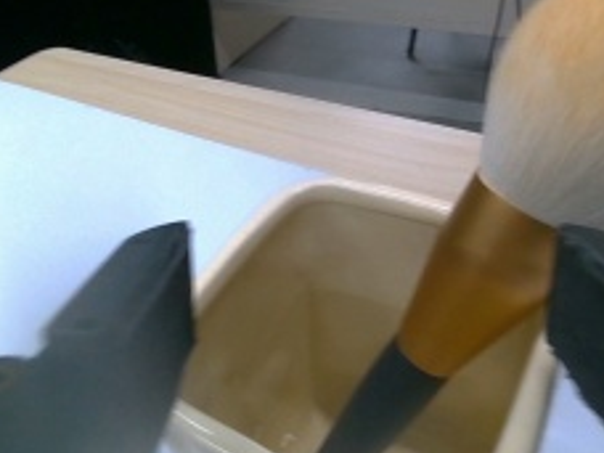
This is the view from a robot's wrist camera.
Question: Which way should the gripper drift, right or left, to bump into the gold ferrule?
Answer: Right.

Question: After the wrist spins the camera 360 degrees about its viewing axis, where does the gold ferrule appear, left or right?
Answer: Right.

